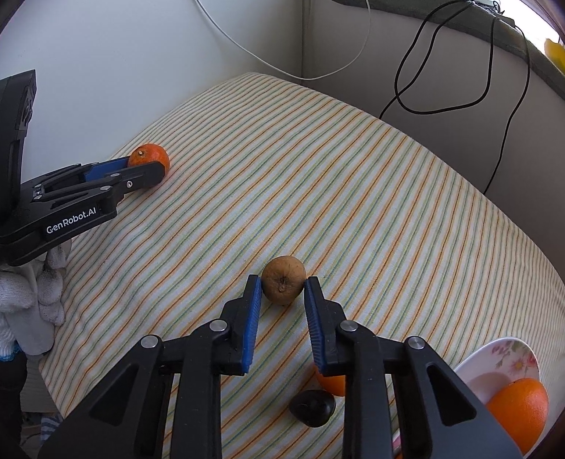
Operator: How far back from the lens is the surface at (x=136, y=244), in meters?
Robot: 0.146 meters
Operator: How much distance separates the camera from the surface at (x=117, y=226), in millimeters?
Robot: 153 millimeters
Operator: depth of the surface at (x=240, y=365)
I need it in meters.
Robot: 0.063 meters
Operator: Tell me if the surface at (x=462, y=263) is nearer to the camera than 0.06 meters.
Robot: No
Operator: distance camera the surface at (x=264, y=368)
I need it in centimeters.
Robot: 10.9 centimeters
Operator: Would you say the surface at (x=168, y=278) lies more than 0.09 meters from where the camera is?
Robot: Yes
